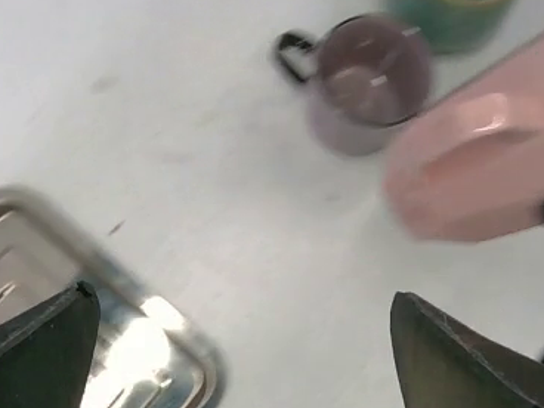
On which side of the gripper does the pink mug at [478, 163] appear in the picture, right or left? right
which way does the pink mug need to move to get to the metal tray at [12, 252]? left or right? left
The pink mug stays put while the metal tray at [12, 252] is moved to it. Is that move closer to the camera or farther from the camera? closer
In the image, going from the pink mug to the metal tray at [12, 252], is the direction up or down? down
